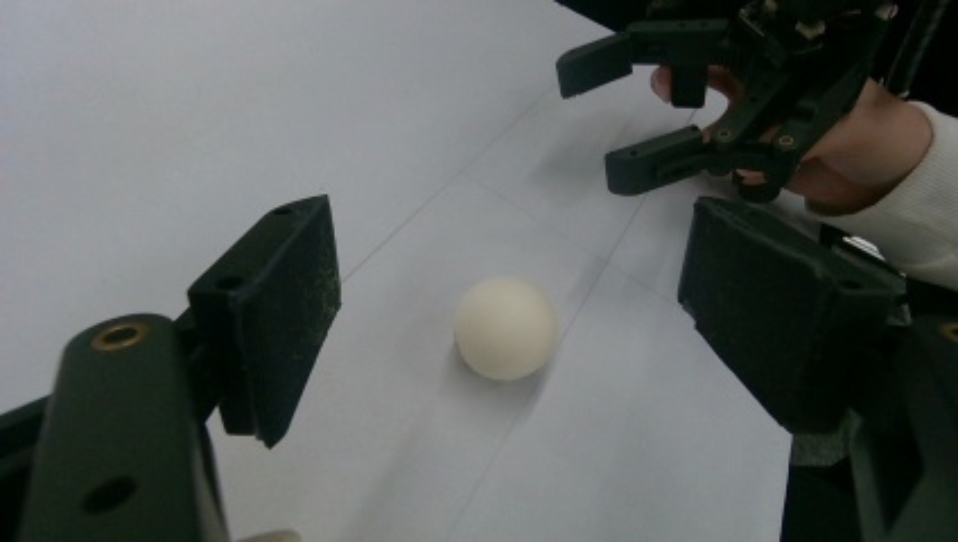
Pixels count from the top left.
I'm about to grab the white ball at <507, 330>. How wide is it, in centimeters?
3.8
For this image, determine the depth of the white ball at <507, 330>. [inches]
6.9
